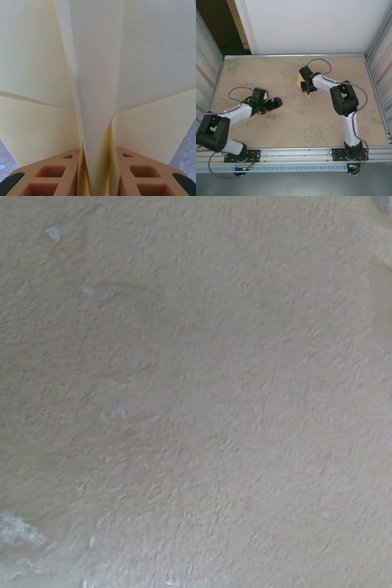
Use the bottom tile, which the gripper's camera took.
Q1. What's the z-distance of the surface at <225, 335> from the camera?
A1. 13.2 centimeters

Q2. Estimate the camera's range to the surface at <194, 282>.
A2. 12.7 centimeters

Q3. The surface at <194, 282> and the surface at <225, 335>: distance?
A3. 1.4 centimeters

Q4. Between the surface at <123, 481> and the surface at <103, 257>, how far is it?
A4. 4.4 centimeters

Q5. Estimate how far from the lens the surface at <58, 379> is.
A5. 11.5 centimeters

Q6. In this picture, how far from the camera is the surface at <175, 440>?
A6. 12.9 centimeters

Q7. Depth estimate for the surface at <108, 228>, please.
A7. 11.6 centimeters

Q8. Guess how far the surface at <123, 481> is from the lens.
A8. 12.4 centimeters

